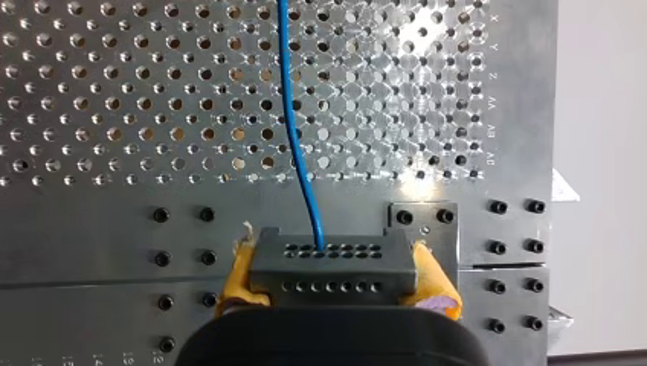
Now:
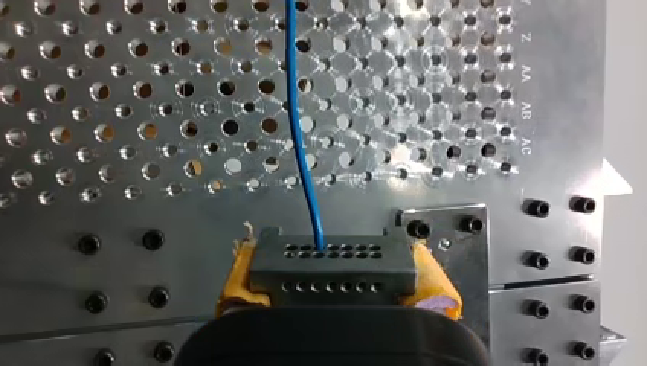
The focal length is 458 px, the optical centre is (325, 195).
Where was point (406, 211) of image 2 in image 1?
[395, 203]
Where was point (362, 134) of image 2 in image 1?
[365, 144]
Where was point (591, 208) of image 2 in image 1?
[541, 209]
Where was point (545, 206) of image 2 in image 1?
[503, 206]
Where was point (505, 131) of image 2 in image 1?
[474, 146]
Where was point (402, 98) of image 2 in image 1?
[395, 118]
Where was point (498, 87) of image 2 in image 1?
[469, 112]
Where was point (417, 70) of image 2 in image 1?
[408, 97]
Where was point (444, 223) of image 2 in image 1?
[425, 214]
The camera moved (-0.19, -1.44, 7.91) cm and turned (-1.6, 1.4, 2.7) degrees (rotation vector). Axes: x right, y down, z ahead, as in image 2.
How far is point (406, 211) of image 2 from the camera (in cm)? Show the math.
Same point in image 1: (395, 203)
Lens distortion: small
Without the rotation = (395, 203) rotated by (1.6, -1.4, -2.7) degrees = (384, 187)
Disparity in y = 187 − 211 = -24 px
Pixels from centre = 187 − 195 = -8 px
Depth = (focal length × move down − pixels from centre × move ahead) ÷ disparity = (458 × (-1.44) − (-8) × 7.91) ÷ (-24) = (-659.52 − (-63.28)) ÷ (-24) = -596.24 ÷ (-24) = 24.8 cm
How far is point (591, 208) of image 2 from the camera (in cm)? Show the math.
Same point in image 1: (541, 209)
Lens distortion: small
Without the rotation = (541, 209) rotated by (1.6, -1.4, -2.7) degrees = (528, 186)
Disparity in x = 528 − 591 = -63 px
Pixels from centre = 528 − 325 = 203 px
Depth = (focal length × move right − pixels from centre × move ahead) ÷ disparity = (458 × (-0.19) − 203 × 7.91) ÷ (-63) = (-87.02 − 1605.73) ÷ (-63) = -1692.75 ÷ (-63) = 26.9 cm
